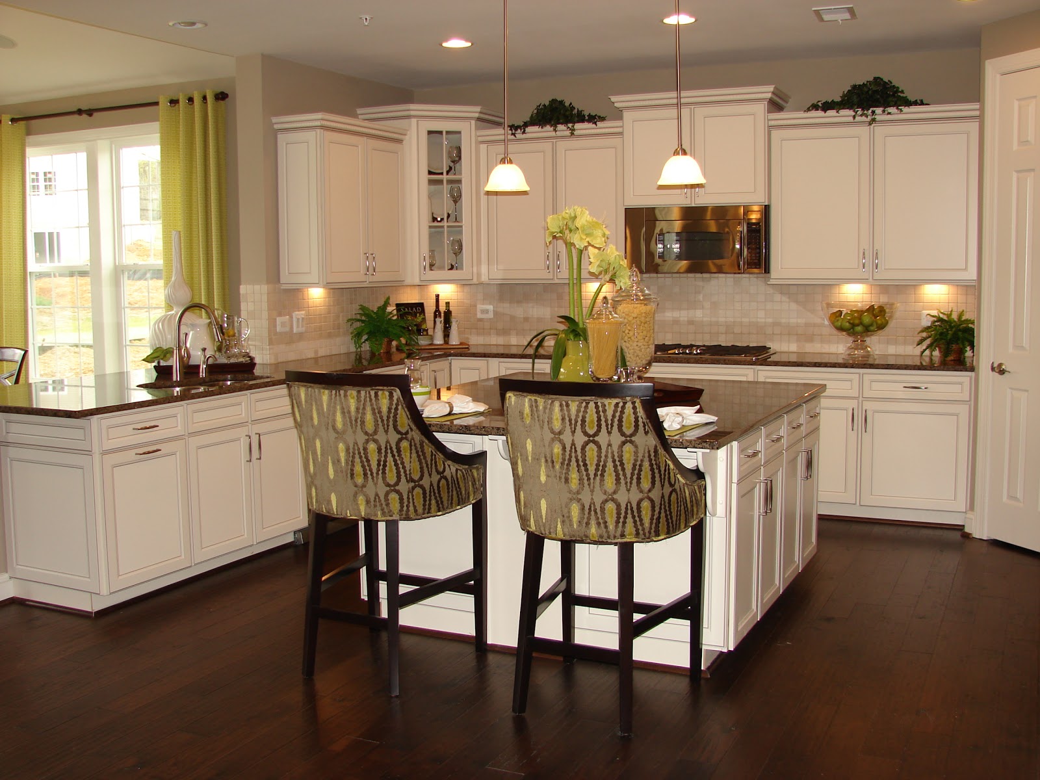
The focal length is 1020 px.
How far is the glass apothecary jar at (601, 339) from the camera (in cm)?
369.7
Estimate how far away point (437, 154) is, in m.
6.602
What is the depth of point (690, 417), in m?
3.381
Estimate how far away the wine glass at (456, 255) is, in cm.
667.6
